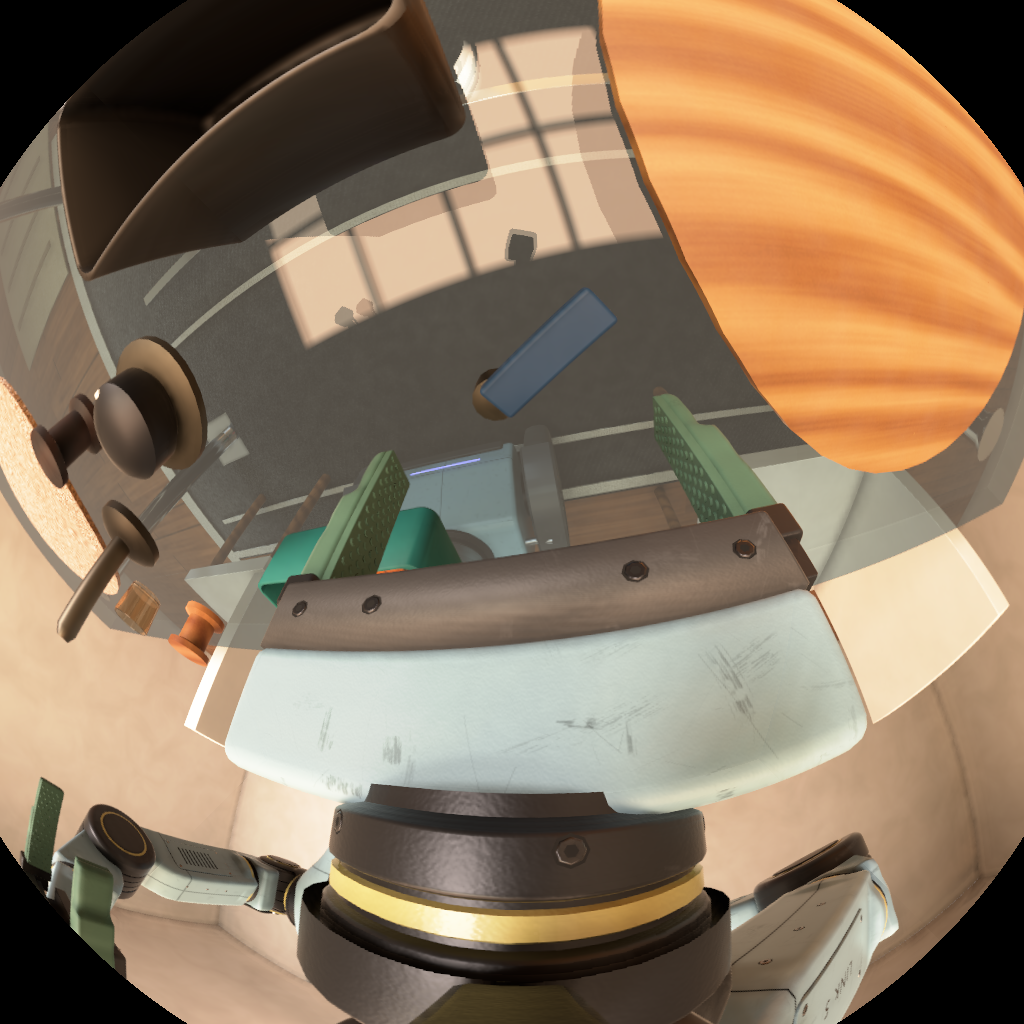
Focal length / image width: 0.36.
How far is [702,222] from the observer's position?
103 mm

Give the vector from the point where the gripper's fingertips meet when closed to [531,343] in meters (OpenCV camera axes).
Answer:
(0.003, -0.033, -0.024)

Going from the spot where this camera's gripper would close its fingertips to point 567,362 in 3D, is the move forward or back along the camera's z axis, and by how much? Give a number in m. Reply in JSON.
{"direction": "back", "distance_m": 0.019}

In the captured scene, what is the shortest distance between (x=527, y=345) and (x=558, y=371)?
0.052ft

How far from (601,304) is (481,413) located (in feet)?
0.223

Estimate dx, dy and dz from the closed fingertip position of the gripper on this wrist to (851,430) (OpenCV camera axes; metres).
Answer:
(0.211, -0.022, 0.007)

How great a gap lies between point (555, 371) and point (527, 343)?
0.61 inches

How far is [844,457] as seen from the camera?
6.67 inches

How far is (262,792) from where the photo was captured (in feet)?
6.988

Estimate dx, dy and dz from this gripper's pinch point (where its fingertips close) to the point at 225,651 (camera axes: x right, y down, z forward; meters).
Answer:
(-0.598, 0.319, 0.405)

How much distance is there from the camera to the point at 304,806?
2043mm

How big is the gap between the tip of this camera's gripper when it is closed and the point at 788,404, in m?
0.148

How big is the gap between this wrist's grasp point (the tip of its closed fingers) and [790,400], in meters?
0.149

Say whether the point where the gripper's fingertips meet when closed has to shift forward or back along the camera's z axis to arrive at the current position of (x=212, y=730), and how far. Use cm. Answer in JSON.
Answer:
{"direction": "forward", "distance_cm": 30.1}

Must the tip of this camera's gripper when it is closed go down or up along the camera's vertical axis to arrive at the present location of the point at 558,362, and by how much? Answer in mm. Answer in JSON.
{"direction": "up", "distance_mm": 27}

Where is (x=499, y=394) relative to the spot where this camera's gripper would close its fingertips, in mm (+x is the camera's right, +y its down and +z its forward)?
(-9, -17, -10)

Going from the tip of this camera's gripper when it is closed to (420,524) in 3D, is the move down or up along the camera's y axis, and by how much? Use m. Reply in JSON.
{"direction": "down", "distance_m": 0.037}

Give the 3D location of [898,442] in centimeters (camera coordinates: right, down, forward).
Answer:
(28.2, -5.1, 15.5)

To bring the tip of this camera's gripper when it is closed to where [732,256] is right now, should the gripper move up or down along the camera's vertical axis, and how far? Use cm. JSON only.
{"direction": "up", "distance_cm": 8.1}

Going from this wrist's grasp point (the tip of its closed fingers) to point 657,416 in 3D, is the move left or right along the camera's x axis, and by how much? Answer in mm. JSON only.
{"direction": "right", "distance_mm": 53}
